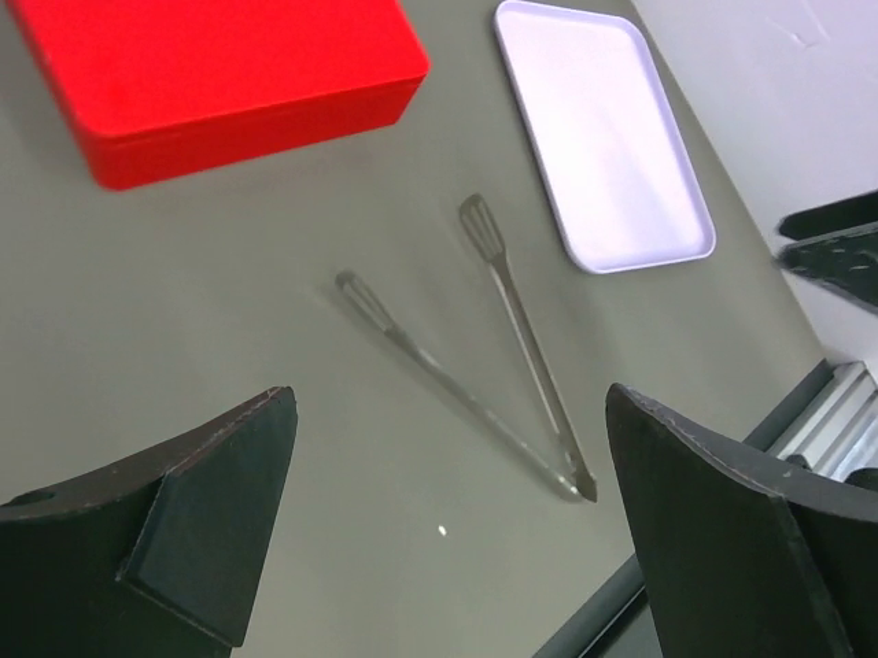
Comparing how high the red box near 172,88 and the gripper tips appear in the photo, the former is higher.
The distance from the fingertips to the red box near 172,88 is 290 mm.
